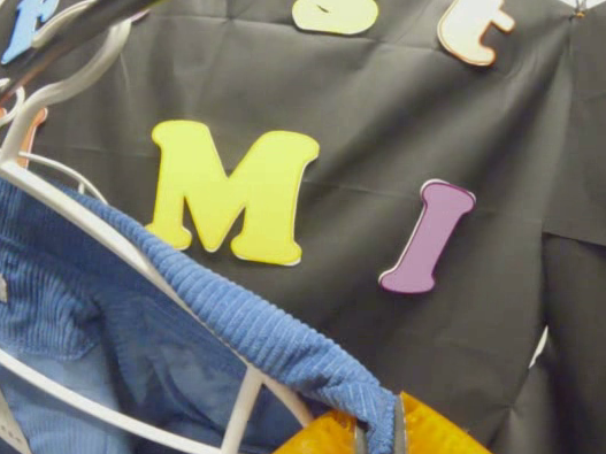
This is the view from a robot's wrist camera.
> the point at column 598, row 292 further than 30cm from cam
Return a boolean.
True
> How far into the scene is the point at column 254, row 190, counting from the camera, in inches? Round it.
~29in
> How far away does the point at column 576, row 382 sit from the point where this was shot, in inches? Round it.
~21in
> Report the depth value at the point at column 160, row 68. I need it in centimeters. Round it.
~72cm
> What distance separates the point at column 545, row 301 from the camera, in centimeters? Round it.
~72cm
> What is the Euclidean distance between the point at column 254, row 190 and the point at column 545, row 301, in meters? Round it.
~0.70m
